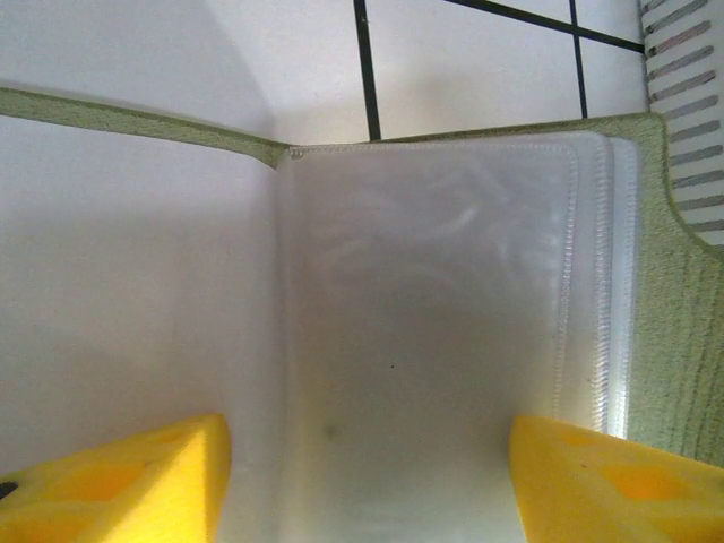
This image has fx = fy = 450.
I need to know which is nearer the camera, the point at (x=510, y=29) or the point at (x=82, y=197).
The point at (x=82, y=197)
I need to know which is nearer the camera, the point at (x=337, y=79) or the point at (x=62, y=404).
The point at (x=62, y=404)
For this image, is the point at (x=322, y=416) less than 9.2 inches away from the camera?
Yes
Guess how far the point at (x=182, y=394) is from the lens.
3.7 inches
distance from camera to the point at (x=18, y=432)?
3.2 inches
Can you measure the point at (x=62, y=404) to the point at (x=18, y=432)?
0.3 inches
Give an estimate of the distance between the point at (x=82, y=197) and the point at (x=510, y=29).
5.7 inches
need distance the point at (x=337, y=79) to the point at (x=182, y=394)
3.4 inches
